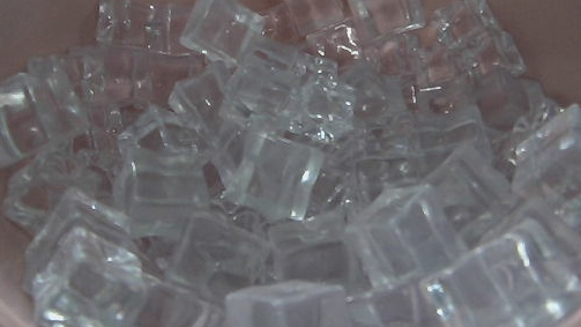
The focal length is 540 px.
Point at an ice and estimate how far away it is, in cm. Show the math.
Location: (221, 25)
Endpoints: (192, 10), (248, 40)
Span in pixels = sqrt((248 - 192)^2 + (40 - 10)^2) = 64 px
Real span ≈ 2.4 cm
Distance from the camera = focal length * real span / span in pixels = 540 * 2.4 / 64 = 20.2 cm
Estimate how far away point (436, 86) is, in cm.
21.2
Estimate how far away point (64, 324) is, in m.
0.12
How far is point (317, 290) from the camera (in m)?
0.11
